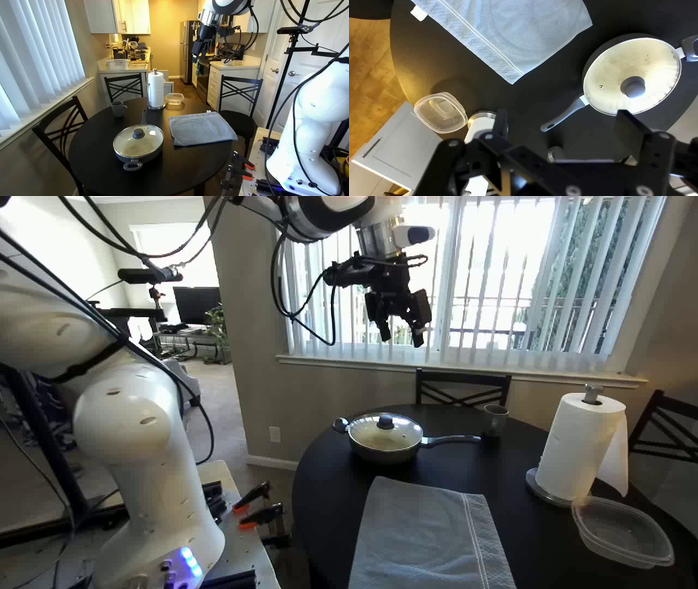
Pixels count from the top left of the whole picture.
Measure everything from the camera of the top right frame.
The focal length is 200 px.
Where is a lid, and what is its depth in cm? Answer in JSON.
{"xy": [633, 66], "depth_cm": 63.5}
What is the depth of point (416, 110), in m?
0.730
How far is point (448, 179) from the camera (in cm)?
8.2
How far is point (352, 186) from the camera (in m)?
2.109
